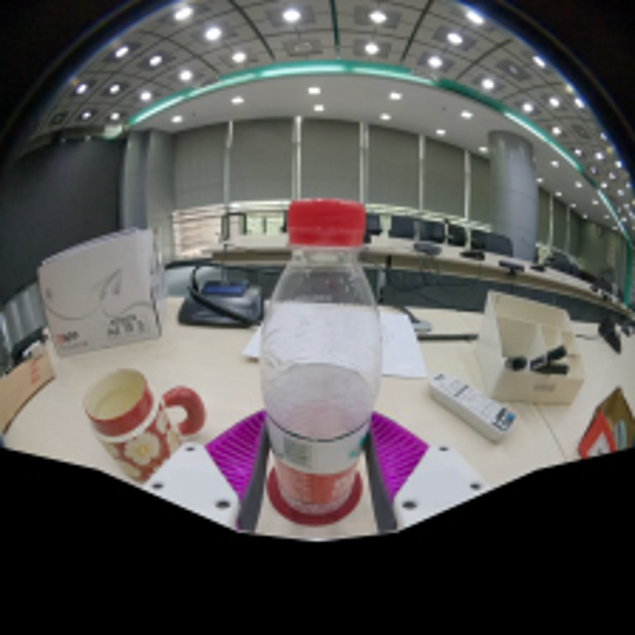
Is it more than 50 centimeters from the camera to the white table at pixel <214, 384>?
no
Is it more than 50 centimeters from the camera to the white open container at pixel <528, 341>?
no
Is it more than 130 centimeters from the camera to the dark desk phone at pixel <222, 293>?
no
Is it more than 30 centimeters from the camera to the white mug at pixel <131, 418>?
no
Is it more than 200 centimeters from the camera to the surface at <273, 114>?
yes
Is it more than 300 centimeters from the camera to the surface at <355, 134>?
yes
